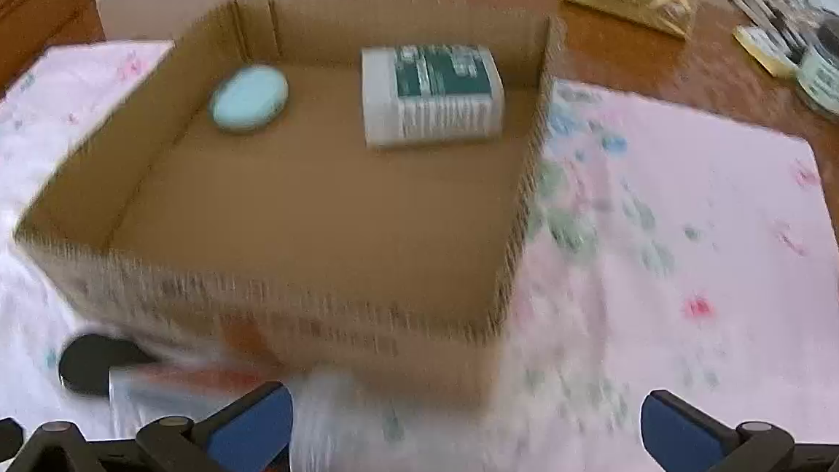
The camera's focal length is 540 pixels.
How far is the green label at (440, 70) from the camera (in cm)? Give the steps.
Physical size: about 5.5 cm
Edges: (395, 72), (486, 69)
Size in pixels = sqrt((486 - 395)^2 + (72 - 69)^2) = 91 px
Distance from the camera = focal length * physical size / size in pixels = 540 * 5.5 / 91 = 32.6 cm
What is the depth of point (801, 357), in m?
0.268
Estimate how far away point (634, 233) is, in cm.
31.6
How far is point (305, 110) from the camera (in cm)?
35.5
